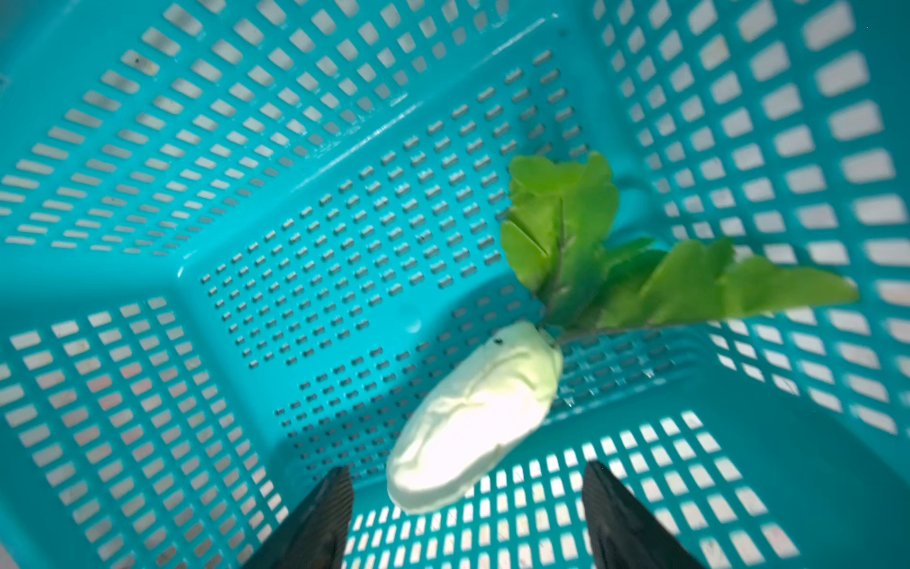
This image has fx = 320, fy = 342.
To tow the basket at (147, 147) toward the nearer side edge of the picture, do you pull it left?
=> yes
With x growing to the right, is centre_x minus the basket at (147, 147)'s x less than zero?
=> no
